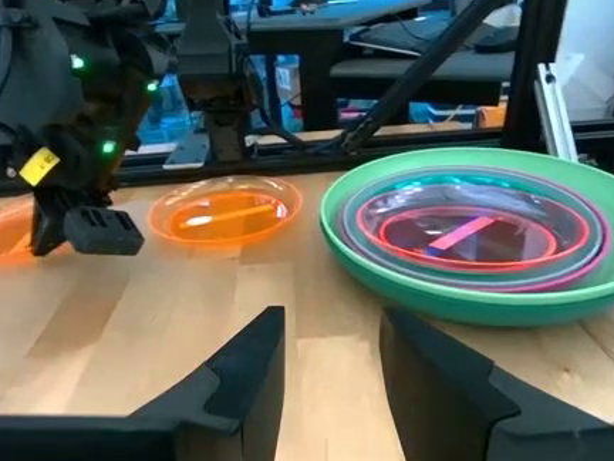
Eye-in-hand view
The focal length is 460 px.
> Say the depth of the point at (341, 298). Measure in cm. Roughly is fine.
35 cm from the camera.
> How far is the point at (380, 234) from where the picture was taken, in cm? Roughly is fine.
I'd say 36 cm.
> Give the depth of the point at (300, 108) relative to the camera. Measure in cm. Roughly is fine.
Somewhere near 94 cm.
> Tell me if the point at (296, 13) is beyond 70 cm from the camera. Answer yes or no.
Yes
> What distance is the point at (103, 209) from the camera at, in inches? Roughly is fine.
About 14 in.
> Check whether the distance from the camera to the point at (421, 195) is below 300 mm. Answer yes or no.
No
